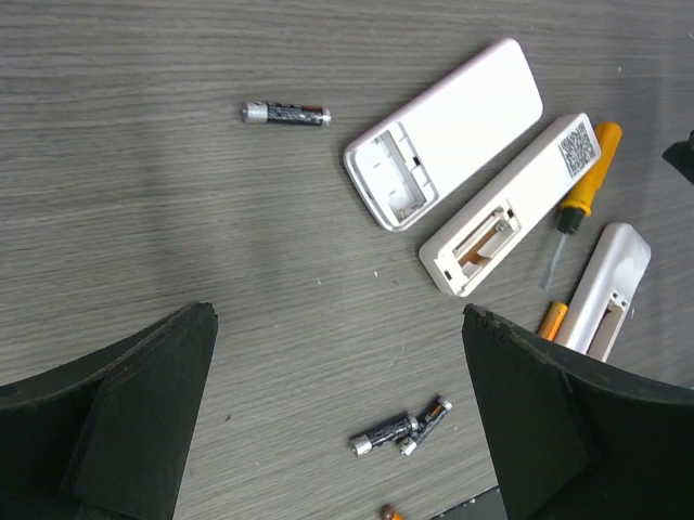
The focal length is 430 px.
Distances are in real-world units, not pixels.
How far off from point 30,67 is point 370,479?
265 mm

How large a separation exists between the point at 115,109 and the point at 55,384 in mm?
141

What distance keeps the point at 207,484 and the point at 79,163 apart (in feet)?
0.538

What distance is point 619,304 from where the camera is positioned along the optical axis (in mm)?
309

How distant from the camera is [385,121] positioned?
0.221 m

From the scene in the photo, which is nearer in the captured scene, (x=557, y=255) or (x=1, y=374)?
(x=1, y=374)

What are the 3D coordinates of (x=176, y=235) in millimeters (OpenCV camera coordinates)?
(-79, -12, 195)

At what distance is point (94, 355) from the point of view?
95 mm

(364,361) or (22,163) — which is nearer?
(22,163)

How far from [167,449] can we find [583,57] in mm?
341

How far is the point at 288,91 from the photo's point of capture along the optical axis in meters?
0.209

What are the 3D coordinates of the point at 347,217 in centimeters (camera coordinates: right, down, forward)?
(0.0, -2.4, 23.1)

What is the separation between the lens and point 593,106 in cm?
30.4

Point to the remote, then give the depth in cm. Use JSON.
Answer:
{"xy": [510, 207], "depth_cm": 25.4}

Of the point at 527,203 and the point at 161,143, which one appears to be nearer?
the point at 161,143

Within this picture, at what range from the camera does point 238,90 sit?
0.199 metres

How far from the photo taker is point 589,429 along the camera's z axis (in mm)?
73

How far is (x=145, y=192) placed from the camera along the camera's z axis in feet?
0.615
